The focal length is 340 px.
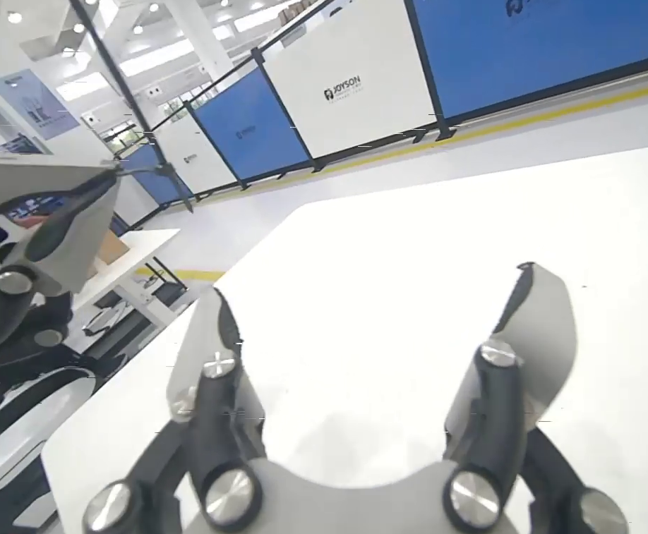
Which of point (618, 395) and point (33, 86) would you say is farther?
point (33, 86)

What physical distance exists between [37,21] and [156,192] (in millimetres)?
2390

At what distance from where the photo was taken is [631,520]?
0.420 feet

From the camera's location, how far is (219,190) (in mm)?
4388

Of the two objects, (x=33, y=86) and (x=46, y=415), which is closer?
(x=46, y=415)

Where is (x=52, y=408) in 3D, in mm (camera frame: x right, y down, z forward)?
(-1037, 554, 1342)

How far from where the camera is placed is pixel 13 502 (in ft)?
3.909

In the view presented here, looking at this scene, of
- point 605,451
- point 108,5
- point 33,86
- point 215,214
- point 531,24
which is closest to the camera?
point 605,451

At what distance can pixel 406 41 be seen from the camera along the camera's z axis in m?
2.099

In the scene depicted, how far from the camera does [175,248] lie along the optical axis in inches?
134.31

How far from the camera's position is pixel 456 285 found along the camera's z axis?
301mm

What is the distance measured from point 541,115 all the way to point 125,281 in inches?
93.72

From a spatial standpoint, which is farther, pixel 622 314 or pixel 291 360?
pixel 291 360

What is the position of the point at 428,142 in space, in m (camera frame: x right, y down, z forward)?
(0.815, -0.931, 2.340)

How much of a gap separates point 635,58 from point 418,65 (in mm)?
1205

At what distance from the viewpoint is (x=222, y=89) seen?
3.229m

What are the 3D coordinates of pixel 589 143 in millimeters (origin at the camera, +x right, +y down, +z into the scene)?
(1304, -602, 1411)

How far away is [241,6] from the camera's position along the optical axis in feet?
16.730

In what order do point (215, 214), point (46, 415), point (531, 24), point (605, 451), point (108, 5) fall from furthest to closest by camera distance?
point (108, 5), point (215, 214), point (531, 24), point (46, 415), point (605, 451)

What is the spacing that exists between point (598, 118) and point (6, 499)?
2985 millimetres

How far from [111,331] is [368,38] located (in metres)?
2.675

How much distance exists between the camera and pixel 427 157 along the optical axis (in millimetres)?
2146

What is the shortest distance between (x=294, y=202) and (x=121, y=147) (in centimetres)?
369.3
